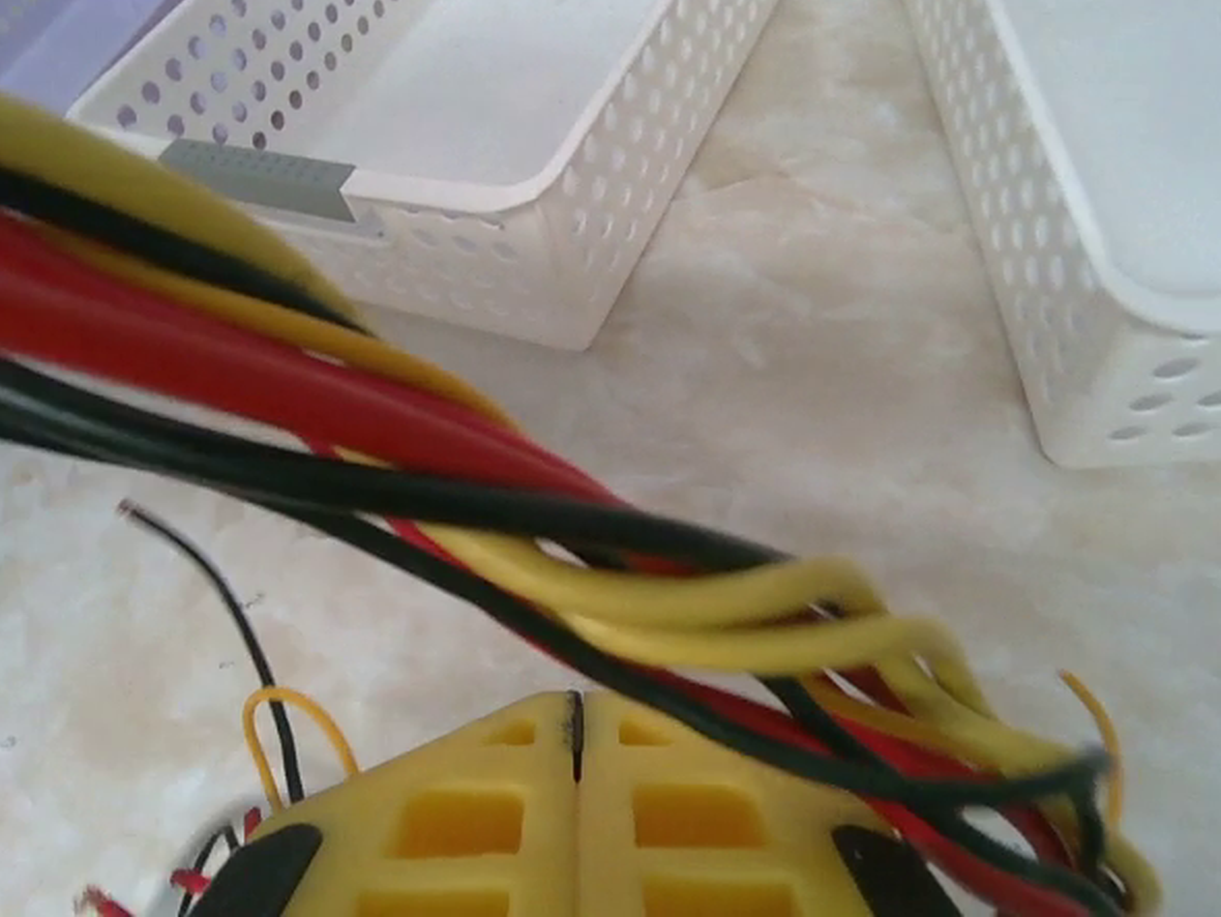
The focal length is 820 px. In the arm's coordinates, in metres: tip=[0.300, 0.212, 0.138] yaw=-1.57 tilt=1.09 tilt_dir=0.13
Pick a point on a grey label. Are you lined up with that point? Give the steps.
Grey label: pixel (255, 176)
Going straight down, the gripper lands at: (581, 736)
Offset right in the image ≈ -0.112 m
Offset up in the image ≈ 0.185 m
Image right, in the arm's axes = (cos(yaw), sin(yaw)) = (cos(-1.57), sin(-1.57)) = (0.001, -1.000)
Image up, in the arm's axes = (-sin(yaw), cos(yaw)) = (1.000, 0.001)
Move = offset right × image right + offset up × image up = -0.112 × (0.001, -1.000) + 0.185 × (1.000, 0.001) = (0.185, 0.112) m
Target = tip + move = (0.300, 0.212) + (0.185, 0.112) = (0.485, 0.324) m
Length of the move = √(0.185² + 0.112²) = 0.216 m
Lined up (within 0.02 m)? 0.216 ≥ 0.02, so no
